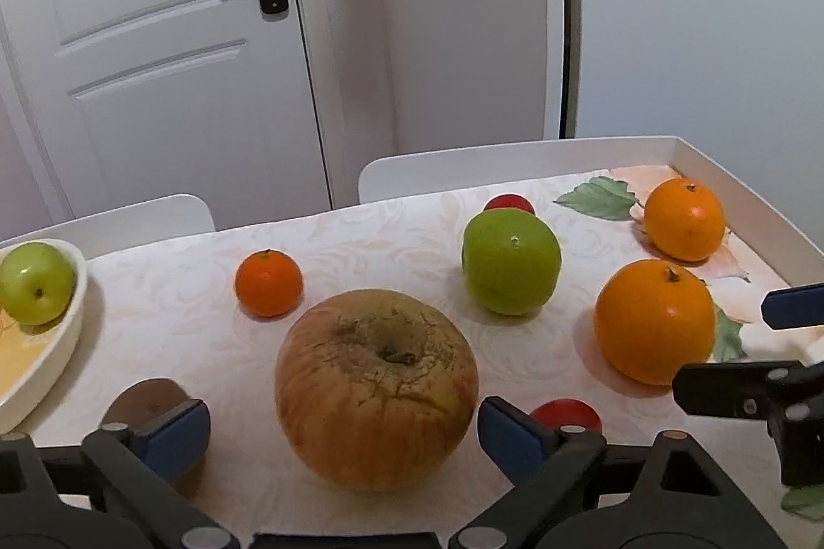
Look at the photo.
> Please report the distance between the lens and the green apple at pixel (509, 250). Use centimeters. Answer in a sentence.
The camera sees the green apple at pixel (509, 250) at a depth of 20.4 cm.
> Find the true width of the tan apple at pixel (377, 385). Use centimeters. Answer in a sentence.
The breadth of the tan apple at pixel (377, 385) is about 6.4 cm.
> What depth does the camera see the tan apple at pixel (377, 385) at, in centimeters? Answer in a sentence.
The distance between the lens and the tan apple at pixel (377, 385) is 13.3 cm.
